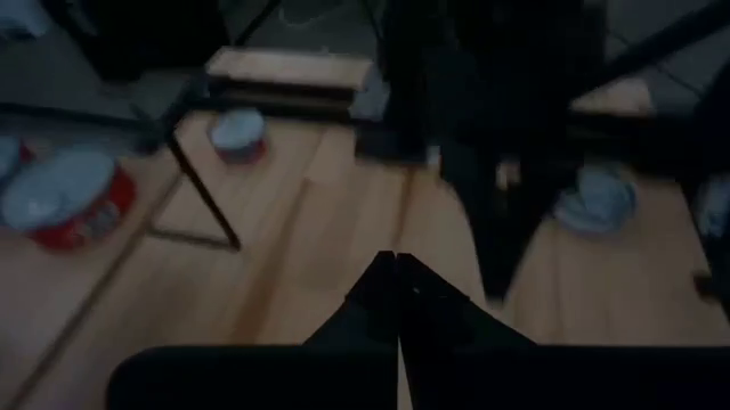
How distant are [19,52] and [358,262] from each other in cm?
342.1

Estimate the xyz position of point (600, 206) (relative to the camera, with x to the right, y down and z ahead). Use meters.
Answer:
(0.259, -0.002, 0.407)

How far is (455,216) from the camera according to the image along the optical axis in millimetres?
452

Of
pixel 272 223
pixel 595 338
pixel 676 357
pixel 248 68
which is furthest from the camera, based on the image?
pixel 248 68

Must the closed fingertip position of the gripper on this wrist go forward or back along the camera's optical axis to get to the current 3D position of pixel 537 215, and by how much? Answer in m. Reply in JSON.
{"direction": "forward", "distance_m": 0.083}

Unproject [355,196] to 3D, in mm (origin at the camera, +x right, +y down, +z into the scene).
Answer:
(-16, -16, 484)

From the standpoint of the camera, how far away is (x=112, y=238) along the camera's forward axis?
0.280 m

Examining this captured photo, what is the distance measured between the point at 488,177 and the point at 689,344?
1.030ft

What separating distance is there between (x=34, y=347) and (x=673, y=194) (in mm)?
636

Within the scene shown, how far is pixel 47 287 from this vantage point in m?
0.257

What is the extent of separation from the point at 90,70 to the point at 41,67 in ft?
1.219

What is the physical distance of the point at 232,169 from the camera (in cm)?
52.9

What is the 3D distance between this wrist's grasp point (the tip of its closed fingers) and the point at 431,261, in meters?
0.316

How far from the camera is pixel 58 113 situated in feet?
6.879

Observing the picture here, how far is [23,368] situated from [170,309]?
0.178 meters

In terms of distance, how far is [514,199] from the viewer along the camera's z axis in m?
0.191

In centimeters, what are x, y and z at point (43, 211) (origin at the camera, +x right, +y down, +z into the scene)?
(-23.2, 0.2, 26.2)

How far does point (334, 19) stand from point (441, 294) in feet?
9.270

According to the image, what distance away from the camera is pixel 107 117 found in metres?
2.034

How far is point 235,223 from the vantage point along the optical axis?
468mm

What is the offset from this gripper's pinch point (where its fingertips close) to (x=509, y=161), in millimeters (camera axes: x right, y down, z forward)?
(64, -44, 83)

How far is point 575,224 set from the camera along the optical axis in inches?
16.32

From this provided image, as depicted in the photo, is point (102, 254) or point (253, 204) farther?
point (253, 204)

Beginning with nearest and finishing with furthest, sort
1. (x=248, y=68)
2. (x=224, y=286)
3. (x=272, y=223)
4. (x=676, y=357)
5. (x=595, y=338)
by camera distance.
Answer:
(x=676, y=357) → (x=595, y=338) → (x=224, y=286) → (x=272, y=223) → (x=248, y=68)

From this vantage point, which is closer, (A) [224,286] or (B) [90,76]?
(A) [224,286]

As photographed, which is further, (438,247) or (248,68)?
(248,68)

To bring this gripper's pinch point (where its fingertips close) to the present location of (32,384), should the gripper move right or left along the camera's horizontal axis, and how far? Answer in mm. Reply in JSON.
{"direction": "left", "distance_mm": 216}
